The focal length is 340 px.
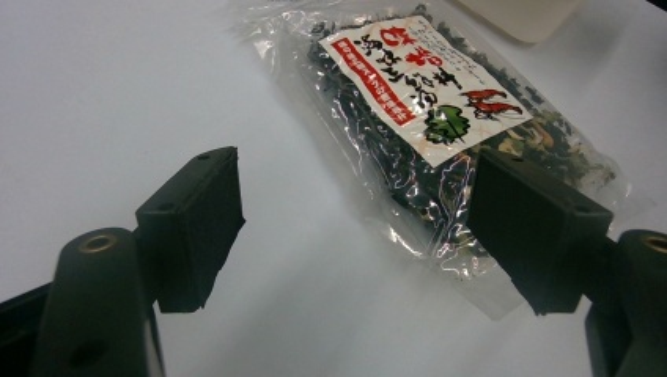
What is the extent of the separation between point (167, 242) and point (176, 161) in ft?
0.423

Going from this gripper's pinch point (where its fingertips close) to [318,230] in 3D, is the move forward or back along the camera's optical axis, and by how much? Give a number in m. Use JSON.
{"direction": "forward", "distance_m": 0.078}

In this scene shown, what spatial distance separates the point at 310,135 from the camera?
21.5 cm

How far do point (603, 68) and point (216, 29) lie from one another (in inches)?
13.46

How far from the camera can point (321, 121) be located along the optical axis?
22.0 cm

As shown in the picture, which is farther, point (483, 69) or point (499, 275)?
point (483, 69)

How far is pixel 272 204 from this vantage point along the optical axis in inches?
7.39

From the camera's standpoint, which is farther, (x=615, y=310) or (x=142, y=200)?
(x=142, y=200)

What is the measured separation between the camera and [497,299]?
0.603ft

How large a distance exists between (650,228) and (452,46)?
186mm

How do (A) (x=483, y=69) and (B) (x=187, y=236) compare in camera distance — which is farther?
(A) (x=483, y=69)

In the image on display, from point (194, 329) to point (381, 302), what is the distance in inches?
3.50

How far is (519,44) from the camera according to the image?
1.012ft

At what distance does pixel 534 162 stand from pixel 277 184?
0.155 metres

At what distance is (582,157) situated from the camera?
0.229 metres

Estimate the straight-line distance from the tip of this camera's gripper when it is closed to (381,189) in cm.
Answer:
8.2

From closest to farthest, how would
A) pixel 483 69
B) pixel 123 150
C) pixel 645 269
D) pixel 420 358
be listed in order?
pixel 645 269 < pixel 420 358 < pixel 123 150 < pixel 483 69

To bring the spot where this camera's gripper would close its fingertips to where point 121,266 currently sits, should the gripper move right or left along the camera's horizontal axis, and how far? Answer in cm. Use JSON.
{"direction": "left", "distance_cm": 4.5}

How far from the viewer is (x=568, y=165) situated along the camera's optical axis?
0.219m

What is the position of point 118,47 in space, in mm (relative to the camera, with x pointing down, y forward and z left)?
(-93, 223, 141)

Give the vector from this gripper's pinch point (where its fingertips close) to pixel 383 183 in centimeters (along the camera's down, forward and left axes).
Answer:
(0.2, 7.9, -2.2)

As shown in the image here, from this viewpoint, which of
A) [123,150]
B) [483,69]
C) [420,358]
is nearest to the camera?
[420,358]

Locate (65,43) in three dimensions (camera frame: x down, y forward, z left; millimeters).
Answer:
(-93, 217, 172)

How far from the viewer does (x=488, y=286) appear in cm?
17.8

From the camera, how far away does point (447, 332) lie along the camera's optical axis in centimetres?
17.1

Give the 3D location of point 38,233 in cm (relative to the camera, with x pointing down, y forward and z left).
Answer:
(2.1, 15.6, 13.6)

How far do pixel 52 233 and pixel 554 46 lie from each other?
0.405m
